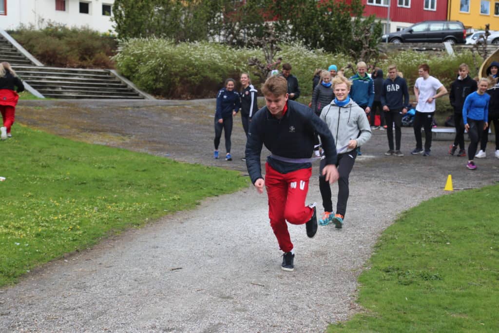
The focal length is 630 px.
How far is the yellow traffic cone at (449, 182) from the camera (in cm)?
1091.4
